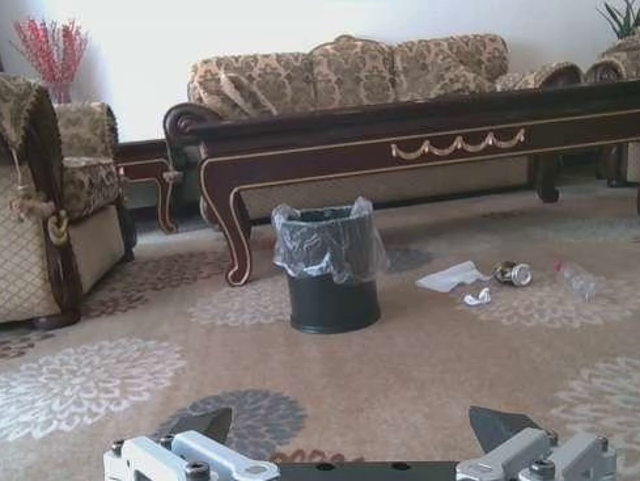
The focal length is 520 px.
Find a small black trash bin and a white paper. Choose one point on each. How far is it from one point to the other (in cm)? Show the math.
Small black trash bin: at (330, 253), depth ≈ 115.2 cm
White paper: at (463, 273), depth ≈ 149.6 cm
Gap in the image plane ≈ 39.1 cm
Depth gap = 149.6 − 115.2 = 34.4 cm
Distance = √(gap in the image plane² + depth gap²) = √(39.1² + 34.4²) = 52.1 cm
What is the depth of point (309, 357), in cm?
110.0
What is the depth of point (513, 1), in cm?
356.1
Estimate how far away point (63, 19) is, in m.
3.200
